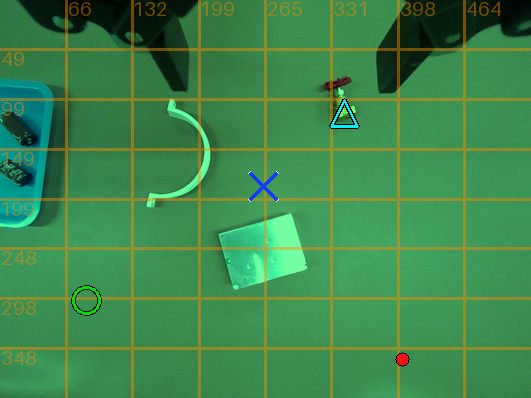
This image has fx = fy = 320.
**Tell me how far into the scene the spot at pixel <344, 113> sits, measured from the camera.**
Approximately 59.1 cm.

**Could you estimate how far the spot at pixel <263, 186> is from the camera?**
Approximately 59.5 cm.

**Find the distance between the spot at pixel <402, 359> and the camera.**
Approximately 57.3 cm.

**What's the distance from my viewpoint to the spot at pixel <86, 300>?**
Approximately 57.1 cm.

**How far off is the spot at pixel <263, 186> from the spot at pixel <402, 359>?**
Approximately 40.0 cm.

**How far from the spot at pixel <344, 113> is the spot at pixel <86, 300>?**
Approximately 57.6 cm.

